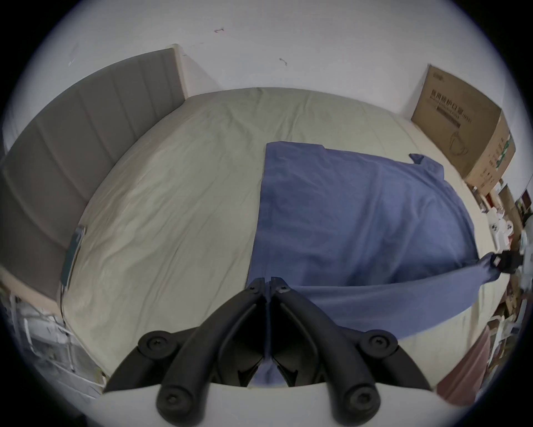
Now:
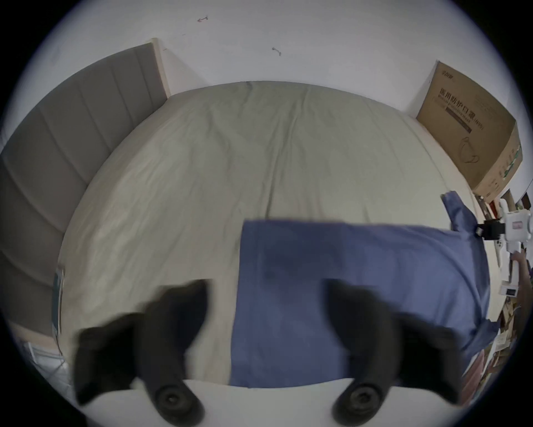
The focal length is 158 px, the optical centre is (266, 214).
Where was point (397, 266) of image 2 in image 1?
[379, 210]
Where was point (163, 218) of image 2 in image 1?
[198, 174]
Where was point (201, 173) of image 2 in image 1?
[227, 148]
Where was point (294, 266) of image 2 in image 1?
[297, 199]
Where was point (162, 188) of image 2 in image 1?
[196, 158]
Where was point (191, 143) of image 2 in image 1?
[217, 130]
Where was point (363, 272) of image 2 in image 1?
[350, 209]
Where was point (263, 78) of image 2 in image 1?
[271, 85]
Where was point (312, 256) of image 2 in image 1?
[310, 195]
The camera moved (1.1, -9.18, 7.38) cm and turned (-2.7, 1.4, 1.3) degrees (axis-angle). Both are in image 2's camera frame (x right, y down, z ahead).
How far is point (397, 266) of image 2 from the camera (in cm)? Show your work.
Match in image 1: (379, 210)
Lens distortion: too large to triangulate
Estimated depth ≈ 15.9 cm
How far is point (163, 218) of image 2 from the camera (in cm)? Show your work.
Match in image 1: (198, 174)
Lens distortion: too large to triangulate
Estimated depth ≈ 19.9 cm
